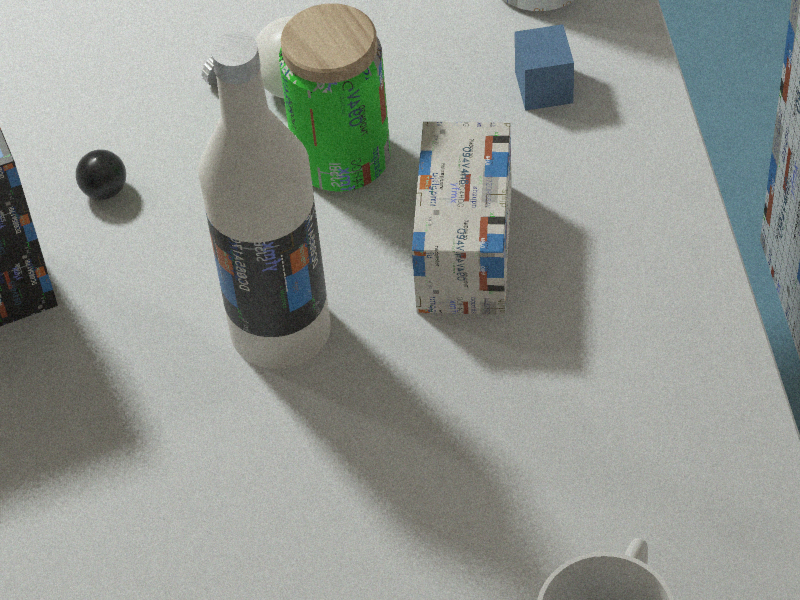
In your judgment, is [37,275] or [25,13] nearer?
[37,275]

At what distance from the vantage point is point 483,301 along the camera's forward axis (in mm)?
1585

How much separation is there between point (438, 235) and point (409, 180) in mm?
142

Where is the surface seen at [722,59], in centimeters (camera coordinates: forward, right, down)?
(295.6, 44.8, -33.4)

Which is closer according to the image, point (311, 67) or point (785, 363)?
point (311, 67)

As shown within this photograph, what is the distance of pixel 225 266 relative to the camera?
1.50 metres

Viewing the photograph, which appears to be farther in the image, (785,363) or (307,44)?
(785,363)

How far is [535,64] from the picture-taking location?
66.34 inches

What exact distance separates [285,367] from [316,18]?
26.3 cm

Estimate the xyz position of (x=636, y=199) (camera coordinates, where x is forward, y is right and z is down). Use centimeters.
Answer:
(165.8, 18.4, -7.8)

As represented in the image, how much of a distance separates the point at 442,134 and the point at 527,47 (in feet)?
0.45

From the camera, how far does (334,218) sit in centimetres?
166.2

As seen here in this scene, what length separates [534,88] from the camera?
1.70m

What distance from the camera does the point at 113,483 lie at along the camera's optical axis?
1525 mm

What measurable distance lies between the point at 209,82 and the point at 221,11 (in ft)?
0.31

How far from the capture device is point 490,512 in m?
1.49

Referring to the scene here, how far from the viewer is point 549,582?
1.33 metres
